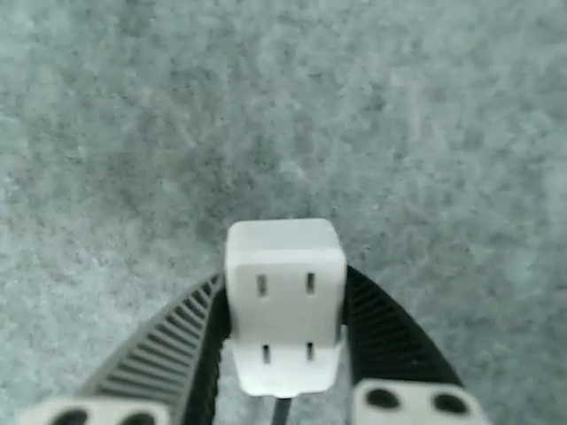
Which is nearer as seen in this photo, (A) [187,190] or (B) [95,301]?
(A) [187,190]

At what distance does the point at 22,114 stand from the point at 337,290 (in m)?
0.128

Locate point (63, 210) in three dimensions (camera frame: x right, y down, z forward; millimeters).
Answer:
(-84, -1, 154)

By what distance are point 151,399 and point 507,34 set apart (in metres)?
0.130

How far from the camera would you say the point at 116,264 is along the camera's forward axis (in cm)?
15.8

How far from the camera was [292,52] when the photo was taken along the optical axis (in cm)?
12.5

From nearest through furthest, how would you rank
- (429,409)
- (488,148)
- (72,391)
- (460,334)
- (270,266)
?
(429,409) < (270,266) < (488,148) < (460,334) < (72,391)

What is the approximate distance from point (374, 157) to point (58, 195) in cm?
11.7

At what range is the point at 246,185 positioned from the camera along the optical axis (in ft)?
0.461

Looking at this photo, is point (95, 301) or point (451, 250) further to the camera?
point (95, 301)

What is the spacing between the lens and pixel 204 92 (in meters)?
0.133

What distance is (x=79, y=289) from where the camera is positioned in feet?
0.538

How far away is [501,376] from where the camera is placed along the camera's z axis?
0.491ft

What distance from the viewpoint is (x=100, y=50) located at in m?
0.134

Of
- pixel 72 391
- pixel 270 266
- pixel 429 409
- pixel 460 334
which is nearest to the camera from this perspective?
pixel 429 409

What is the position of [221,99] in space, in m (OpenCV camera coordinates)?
(-0.020, -0.038, 0.133)

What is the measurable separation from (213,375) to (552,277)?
0.380 ft

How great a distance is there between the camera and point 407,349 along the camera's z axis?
0.290 ft

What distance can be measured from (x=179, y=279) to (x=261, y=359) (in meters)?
0.056

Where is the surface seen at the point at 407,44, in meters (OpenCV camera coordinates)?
(0.038, -0.050, 0.119)

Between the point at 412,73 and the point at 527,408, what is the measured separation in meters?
0.133

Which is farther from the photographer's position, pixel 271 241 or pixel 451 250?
pixel 451 250

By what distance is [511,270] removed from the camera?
0.136m
